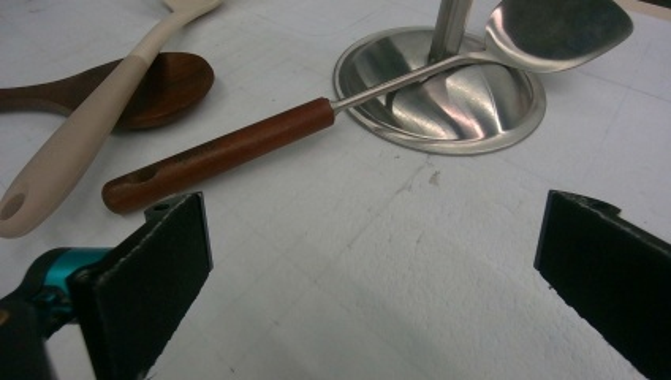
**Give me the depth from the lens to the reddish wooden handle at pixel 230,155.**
18.4 cm

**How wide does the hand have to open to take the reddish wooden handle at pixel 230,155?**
1.7 cm

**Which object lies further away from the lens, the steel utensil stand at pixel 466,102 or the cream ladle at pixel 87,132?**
The steel utensil stand

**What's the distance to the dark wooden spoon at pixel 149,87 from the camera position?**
23.3 cm

